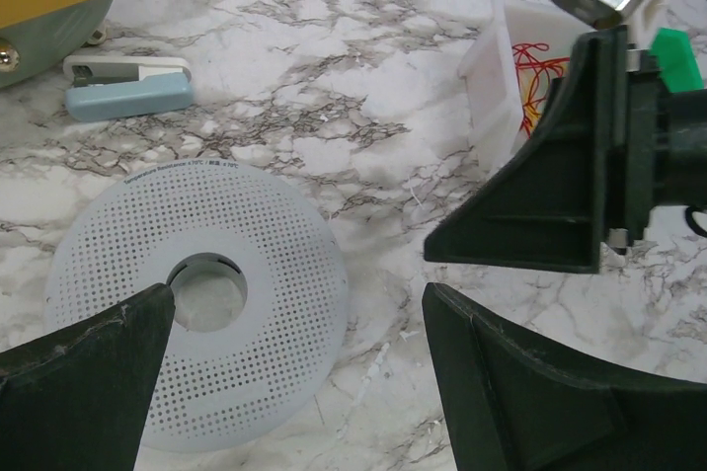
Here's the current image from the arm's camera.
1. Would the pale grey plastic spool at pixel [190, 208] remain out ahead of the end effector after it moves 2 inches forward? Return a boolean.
True
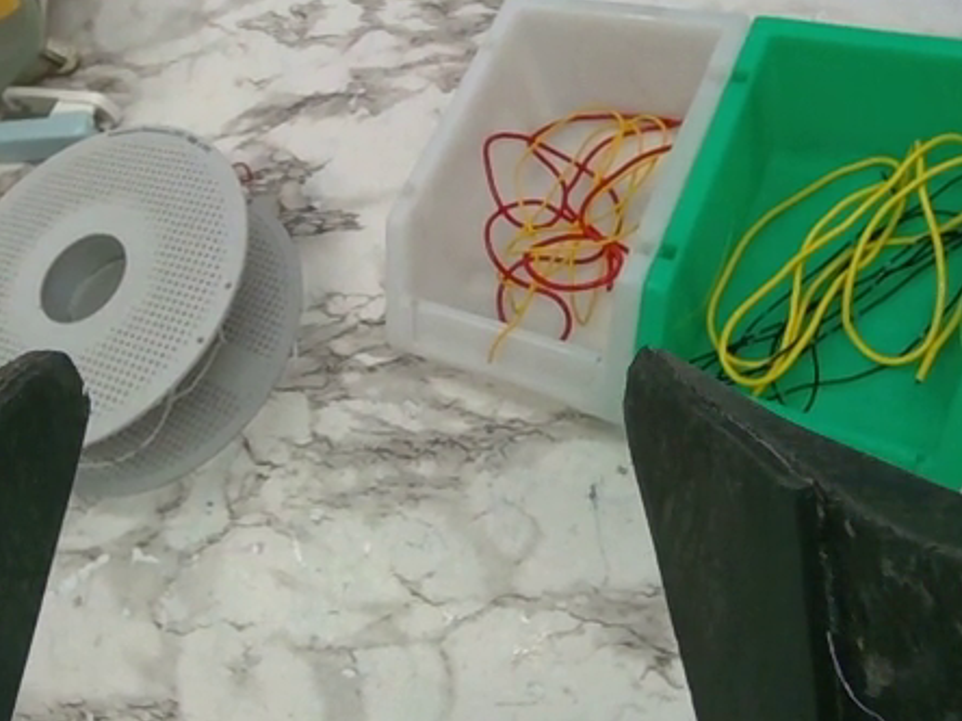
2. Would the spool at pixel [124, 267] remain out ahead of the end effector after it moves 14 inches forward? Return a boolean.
False
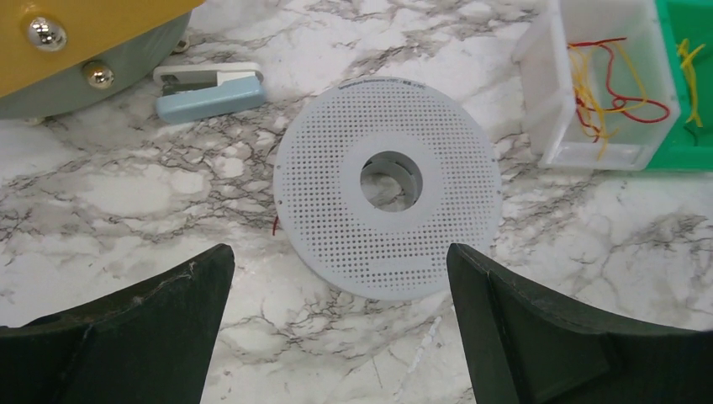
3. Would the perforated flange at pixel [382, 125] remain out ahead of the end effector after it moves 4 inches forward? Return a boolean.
True
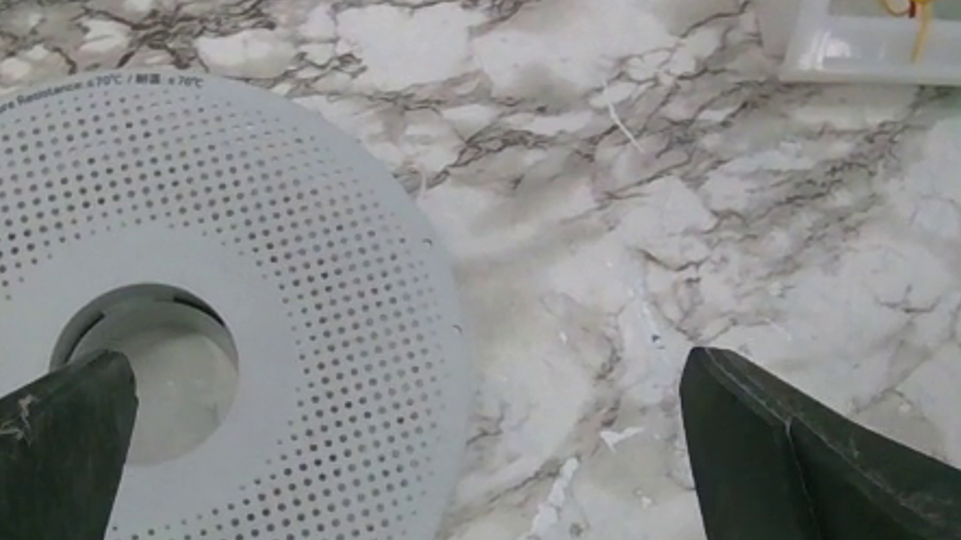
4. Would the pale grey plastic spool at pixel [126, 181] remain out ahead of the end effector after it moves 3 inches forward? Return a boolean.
True
